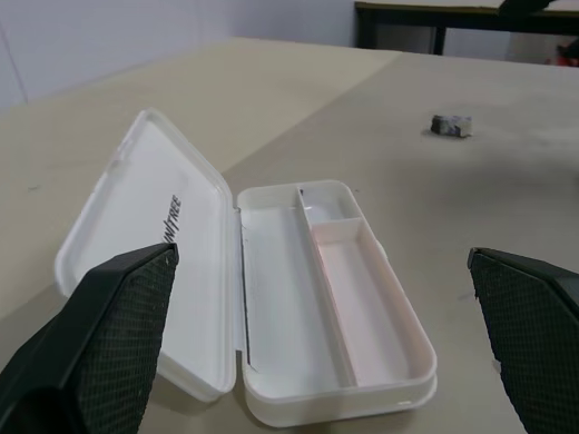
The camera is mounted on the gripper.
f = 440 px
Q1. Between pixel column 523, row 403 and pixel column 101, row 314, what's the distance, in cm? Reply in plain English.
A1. The actual distance between pixel column 523, row 403 and pixel column 101, row 314 is close to 7.5 centimeters.

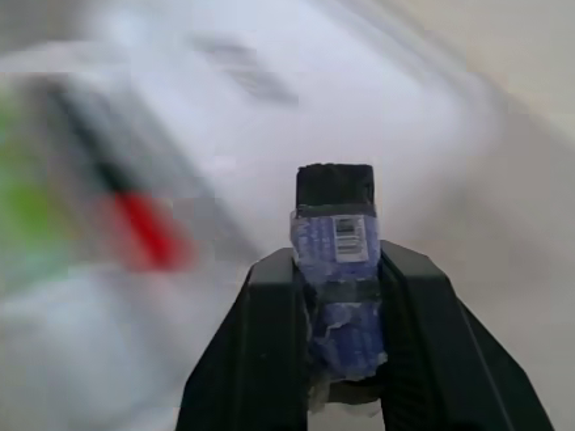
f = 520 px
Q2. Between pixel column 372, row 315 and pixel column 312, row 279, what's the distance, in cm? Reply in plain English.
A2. The actual distance between pixel column 372, row 315 and pixel column 312, row 279 is close to 1.2 centimeters.

